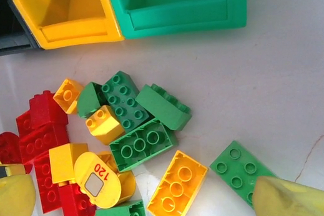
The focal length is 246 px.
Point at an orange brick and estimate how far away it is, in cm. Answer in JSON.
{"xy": [178, 189], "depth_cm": 22.3}
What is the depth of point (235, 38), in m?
0.24
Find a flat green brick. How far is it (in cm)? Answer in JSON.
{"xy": [236, 168], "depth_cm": 20.2}
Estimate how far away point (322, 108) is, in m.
0.20
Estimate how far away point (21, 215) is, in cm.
8.6
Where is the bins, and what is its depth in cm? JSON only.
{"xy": [173, 15], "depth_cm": 22.7}
